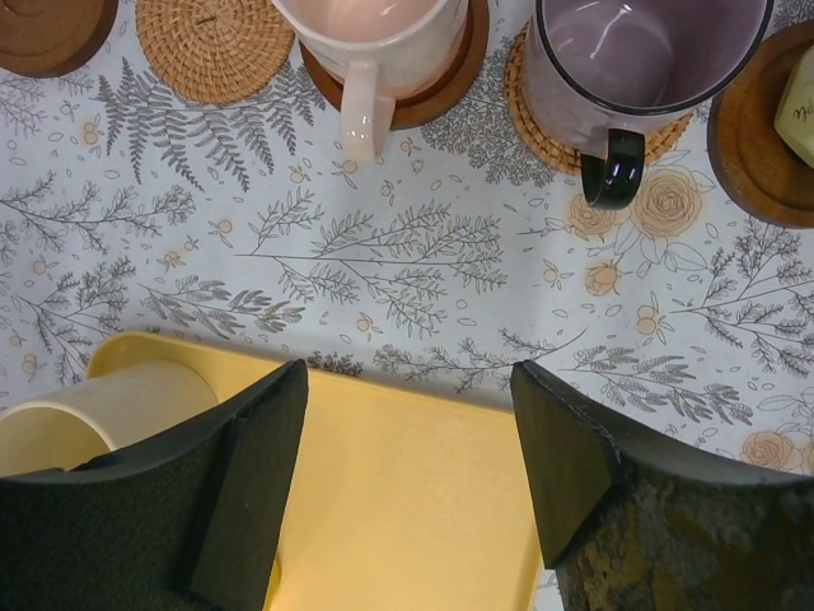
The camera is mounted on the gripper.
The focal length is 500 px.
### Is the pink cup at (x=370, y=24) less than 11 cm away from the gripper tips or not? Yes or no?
No.

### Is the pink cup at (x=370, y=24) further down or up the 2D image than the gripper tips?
Up.

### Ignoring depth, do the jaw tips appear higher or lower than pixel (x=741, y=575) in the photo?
Higher.

